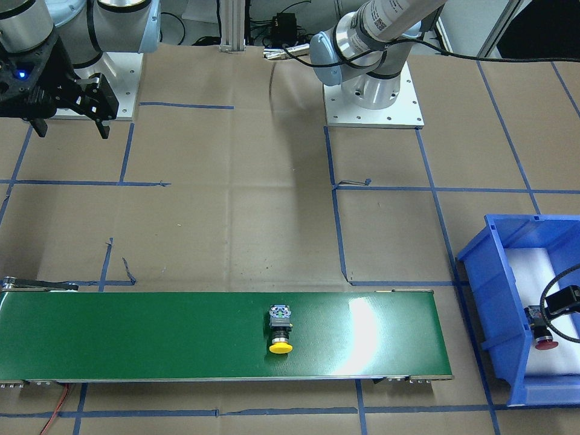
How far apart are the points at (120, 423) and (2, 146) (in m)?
0.70
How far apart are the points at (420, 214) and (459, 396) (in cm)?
38.6
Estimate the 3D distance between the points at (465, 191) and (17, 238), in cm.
100.3
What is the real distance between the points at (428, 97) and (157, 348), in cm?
94.6
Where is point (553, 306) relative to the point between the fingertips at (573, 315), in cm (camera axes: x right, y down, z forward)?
-6.8, -2.6, -4.9
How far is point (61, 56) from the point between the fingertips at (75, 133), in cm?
15.0
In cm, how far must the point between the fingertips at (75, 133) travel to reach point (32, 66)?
15.8
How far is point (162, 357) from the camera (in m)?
0.71
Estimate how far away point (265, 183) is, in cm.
98.6
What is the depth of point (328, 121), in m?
1.08
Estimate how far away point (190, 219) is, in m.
0.92
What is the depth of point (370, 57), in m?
0.87
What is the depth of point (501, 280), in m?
0.77
